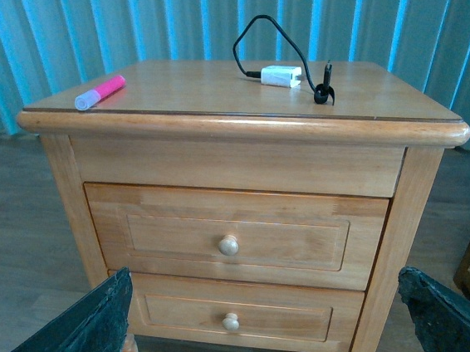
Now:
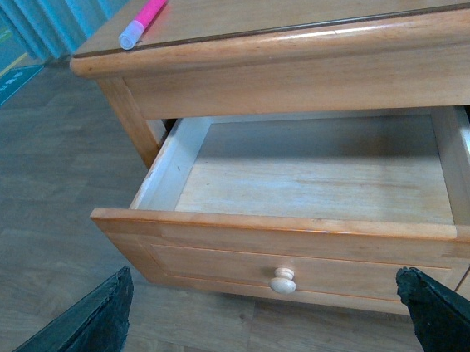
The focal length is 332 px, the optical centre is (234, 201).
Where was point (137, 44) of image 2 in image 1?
[91, 108]
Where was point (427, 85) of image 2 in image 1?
[337, 176]
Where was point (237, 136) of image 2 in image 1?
hidden
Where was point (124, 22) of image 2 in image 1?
[80, 93]
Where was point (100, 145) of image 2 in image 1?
[16, 221]
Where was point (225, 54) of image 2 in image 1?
[172, 127]
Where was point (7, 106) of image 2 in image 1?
out of view
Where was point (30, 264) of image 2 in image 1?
out of view
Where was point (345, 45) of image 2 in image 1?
[274, 133]
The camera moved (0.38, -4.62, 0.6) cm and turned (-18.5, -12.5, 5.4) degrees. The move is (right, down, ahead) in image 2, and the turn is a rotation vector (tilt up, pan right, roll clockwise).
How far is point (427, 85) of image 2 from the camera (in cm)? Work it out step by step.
Same point in image 1: (337, 176)
Lens distortion: small
Without the rotation = (337, 176) rotated by (18.5, 12.5, -5.4) degrees = (429, 36)
Disparity in y = 36 - 85 = -49 px
Pixels from centre = 36 - 201 = -165 px
Depth = (focal length · move down - pixels from centre · move ahead) / disparity = (332 · (-4.62) - (-165) · 0.6) / (-49) = (-1533.84 - (-99)) / (-49) = -1434.84 / (-49) = 29.3 cm
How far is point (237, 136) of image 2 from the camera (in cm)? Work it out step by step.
Same point in image 1: hidden, so can't triangulate
Estimated depth ≈ 51.4 cm
